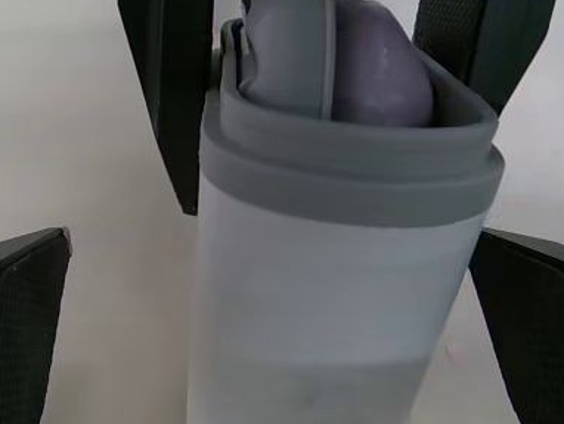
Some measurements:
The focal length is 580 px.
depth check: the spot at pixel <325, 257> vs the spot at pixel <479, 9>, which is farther the spot at pixel <479, 9>
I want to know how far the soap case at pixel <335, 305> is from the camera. approximately 8.0 cm
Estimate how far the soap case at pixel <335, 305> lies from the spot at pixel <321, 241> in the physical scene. approximately 1.0 cm
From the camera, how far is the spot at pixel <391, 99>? approximately 8.0 cm
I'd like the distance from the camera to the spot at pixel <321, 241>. approximately 7.5 cm
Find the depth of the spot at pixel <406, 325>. approximately 8.6 cm
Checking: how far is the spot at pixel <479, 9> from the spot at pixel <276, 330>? approximately 6.1 cm
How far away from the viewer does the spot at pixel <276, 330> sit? approximately 8.3 cm
